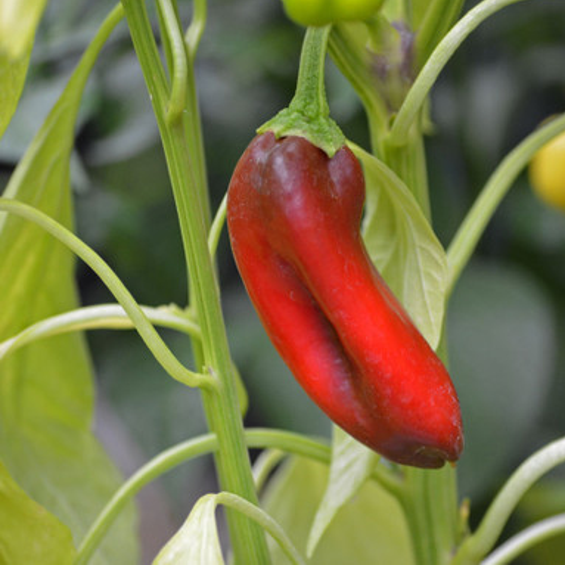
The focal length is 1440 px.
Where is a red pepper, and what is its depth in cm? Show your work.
Location: (335, 303)
Edge pixels: (252, 140), (424, 465)
Size in pixels = √((424 − 252)² + (465 − 140)²) = 368 px
Real size ≈ 11.0 cm
Depth = focal length × real size ÷ size in pixels = 1440 × 11.0 ÷ 368 = 43.0 cm
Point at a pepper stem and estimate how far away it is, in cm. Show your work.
Location: (310, 99)
Edge pixels: (307, 139), (314, 27)
Size in pixels = √((314 − 307)² + (139 − 27)²) = 112 px
Real size ≈ 3.4 cm
Depth = focal length × real size ÷ size in pixels = 1440 × 3.4 ÷ 112 = 43.7 cm
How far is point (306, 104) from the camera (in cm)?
43.6
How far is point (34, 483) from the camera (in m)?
0.536
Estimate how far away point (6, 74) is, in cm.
40.7
